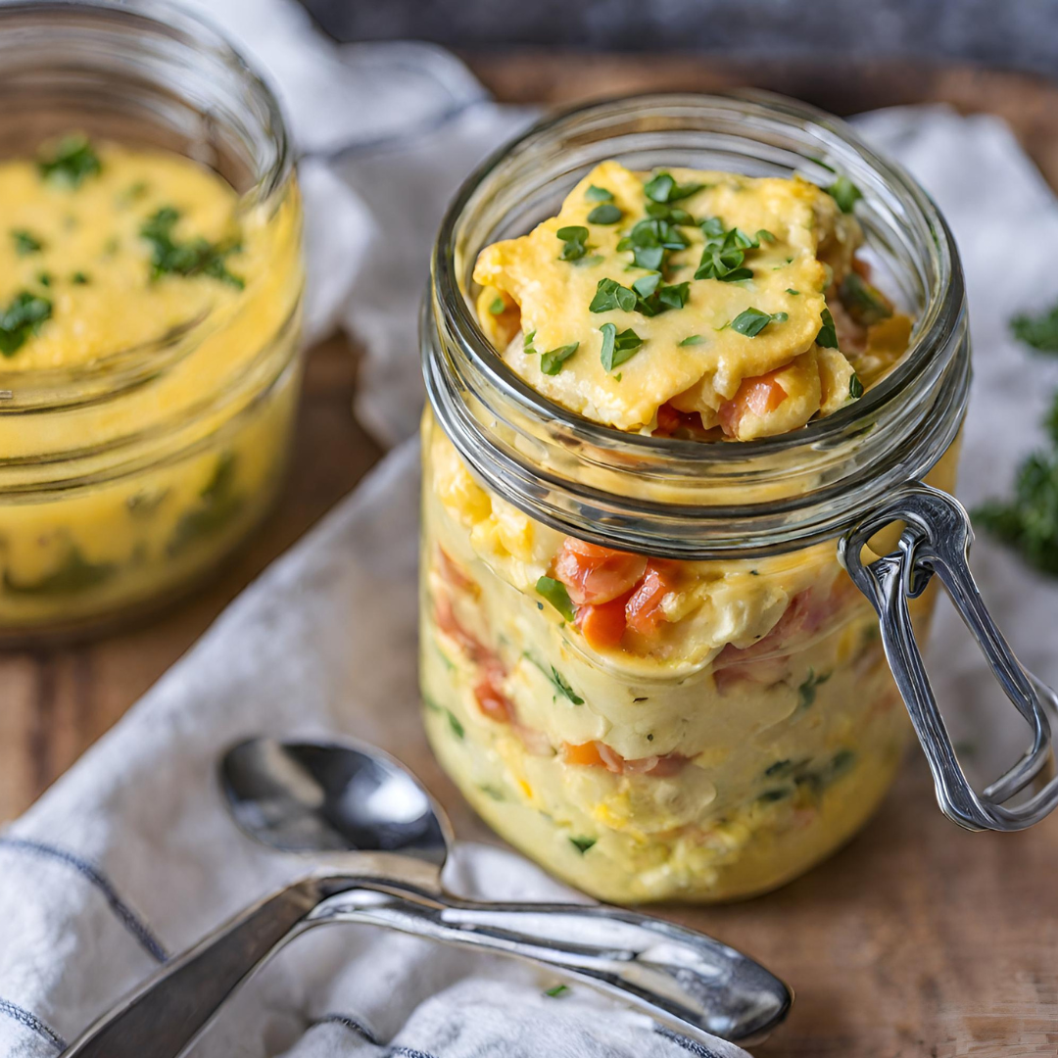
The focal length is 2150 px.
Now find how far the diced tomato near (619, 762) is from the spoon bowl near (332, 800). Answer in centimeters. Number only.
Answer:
7.2
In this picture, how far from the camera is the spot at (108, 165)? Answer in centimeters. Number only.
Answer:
44.8
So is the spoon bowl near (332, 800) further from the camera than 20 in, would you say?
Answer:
no
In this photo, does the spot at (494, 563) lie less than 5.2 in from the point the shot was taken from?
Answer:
no
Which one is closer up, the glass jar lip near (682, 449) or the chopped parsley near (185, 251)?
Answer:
glass jar lip
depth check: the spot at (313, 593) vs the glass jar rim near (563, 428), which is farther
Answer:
spot at (313, 593)
